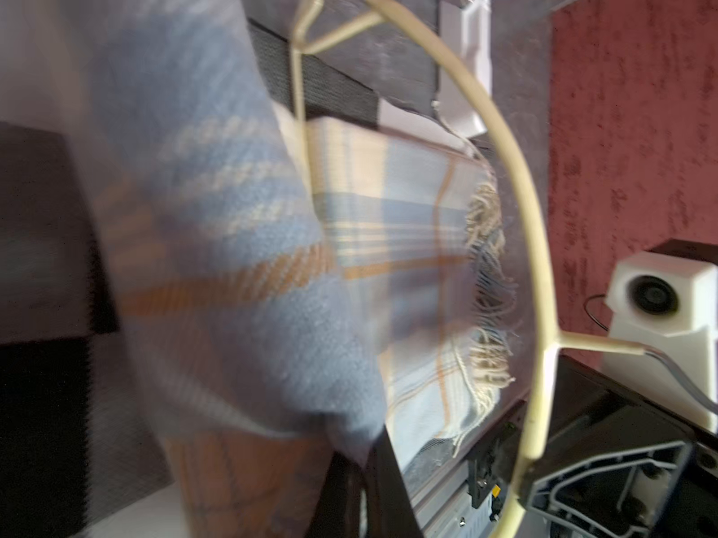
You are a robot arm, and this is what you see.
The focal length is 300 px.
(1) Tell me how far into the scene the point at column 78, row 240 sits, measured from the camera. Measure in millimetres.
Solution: 121 millimetres
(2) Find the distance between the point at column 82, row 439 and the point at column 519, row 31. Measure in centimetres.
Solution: 65.4 centimetres
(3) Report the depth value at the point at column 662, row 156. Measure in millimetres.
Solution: 534 millimetres
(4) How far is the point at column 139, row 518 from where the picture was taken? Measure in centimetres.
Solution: 13.2 centimetres
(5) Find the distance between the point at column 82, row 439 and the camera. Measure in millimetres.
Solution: 120 millimetres
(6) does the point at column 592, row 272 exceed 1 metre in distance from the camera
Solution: no
